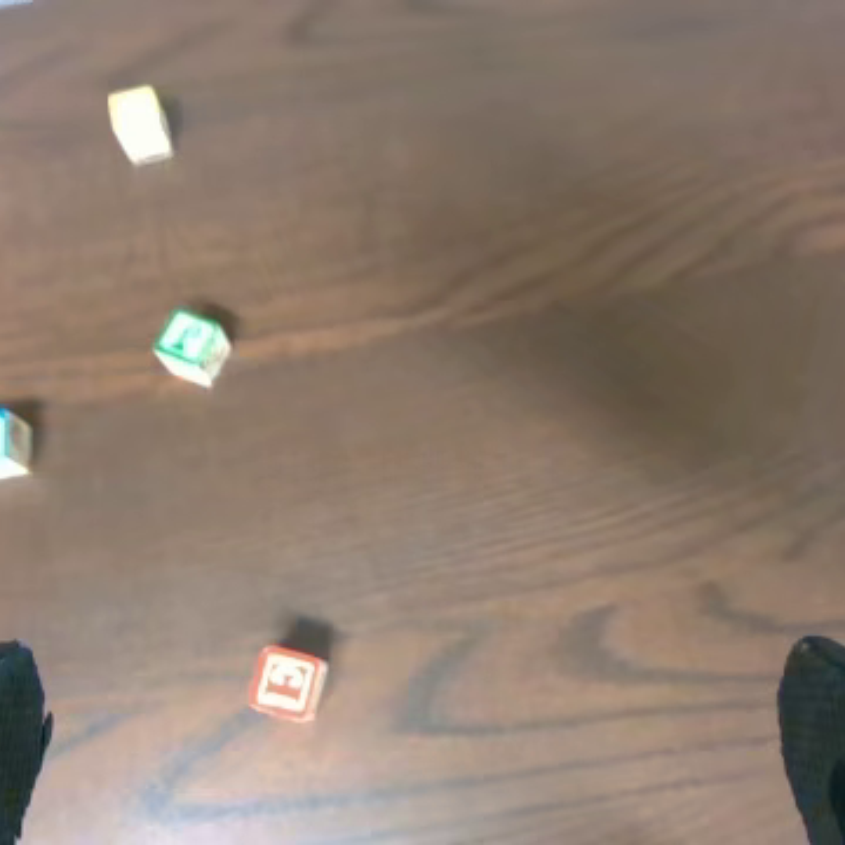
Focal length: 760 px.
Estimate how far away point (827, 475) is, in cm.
43.0
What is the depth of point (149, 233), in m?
0.500
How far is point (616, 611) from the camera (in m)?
0.410
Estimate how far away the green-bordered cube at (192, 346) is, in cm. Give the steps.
Physical size: about 3.9 cm
Edge pixels: (163, 332), (224, 362)
Size in pixels = sqrt((224 - 163)^2 + (362 - 332)^2) = 68 px
Depth = focal length * physical size / size in pixels = 760 * 3.9 / 68 = 43.6 cm
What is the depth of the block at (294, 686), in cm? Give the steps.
Physical size: about 3.4 cm
Edge pixels: (253, 675), (319, 693)
Size in pixels = sqrt((319 - 253)^2 + (693 - 675)^2) = 68 px
Depth = focal length * physical size / size in pixels = 760 * 3.4 / 68 = 38.0 cm
